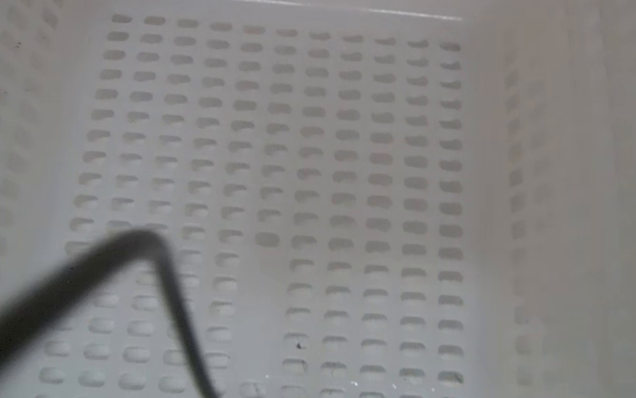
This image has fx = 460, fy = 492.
(1) I want to know how far the point at (45, 276) is from the camera. In m, please.
Solution: It's roughly 0.189m from the lens.
(2) I want to know how far the point at (483, 374) is from the camera. In m, please.
Solution: It's roughly 0.183m from the lens.
(3) I want to know how far the point at (572, 121) is from the camera. In m, please.
Solution: It's roughly 0.164m from the lens.
(4) I want to know how far the point at (297, 59) is from the camera. In m, please.
Solution: It's roughly 0.220m from the lens.
(5) I want to know how far the point at (150, 7) is from the camera. In m, please.
Solution: It's roughly 0.221m from the lens.
(6) I want to know how far the point at (102, 311) is from the camera. In m, please.
Solution: It's roughly 0.187m from the lens.
(7) What's the depth to the point at (90, 84), in m?
Solution: Its depth is about 0.211m.
